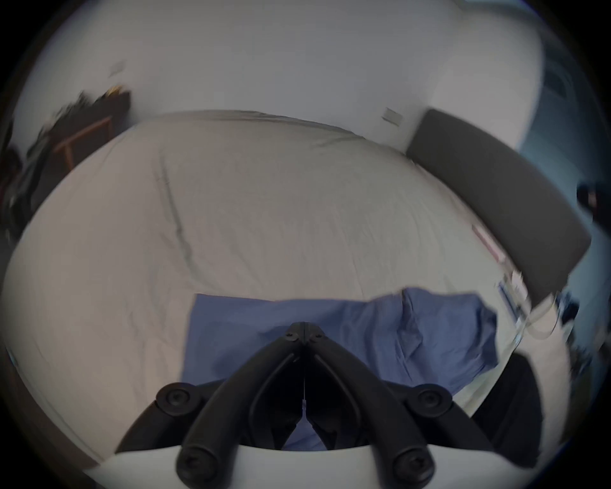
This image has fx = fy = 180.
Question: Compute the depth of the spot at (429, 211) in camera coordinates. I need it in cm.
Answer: around 49.0 cm

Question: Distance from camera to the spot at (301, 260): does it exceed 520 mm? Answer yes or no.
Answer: no

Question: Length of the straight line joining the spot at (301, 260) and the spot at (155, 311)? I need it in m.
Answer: around 0.193 m

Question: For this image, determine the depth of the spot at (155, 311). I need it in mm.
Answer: around 143 mm

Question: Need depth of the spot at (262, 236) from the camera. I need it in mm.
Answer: around 254 mm

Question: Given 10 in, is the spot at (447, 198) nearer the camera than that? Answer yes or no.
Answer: no

